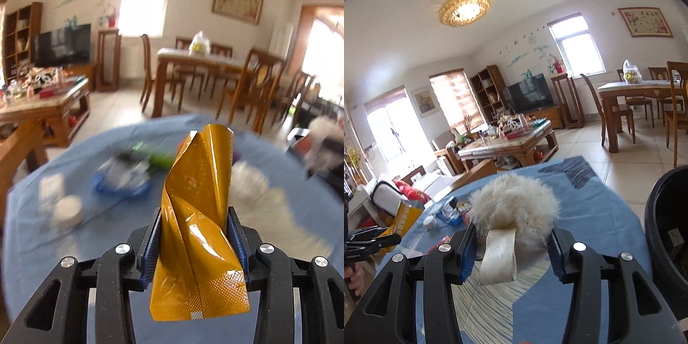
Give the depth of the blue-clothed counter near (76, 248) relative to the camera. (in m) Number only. 0.19
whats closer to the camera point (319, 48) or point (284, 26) point (284, 26)
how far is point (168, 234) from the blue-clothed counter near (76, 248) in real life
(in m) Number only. 0.15
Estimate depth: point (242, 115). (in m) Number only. 2.50
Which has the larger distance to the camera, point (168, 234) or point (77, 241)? point (77, 241)
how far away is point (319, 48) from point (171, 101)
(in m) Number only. 3.64
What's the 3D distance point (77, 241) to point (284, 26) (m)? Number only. 3.94
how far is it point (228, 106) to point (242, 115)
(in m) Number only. 0.33
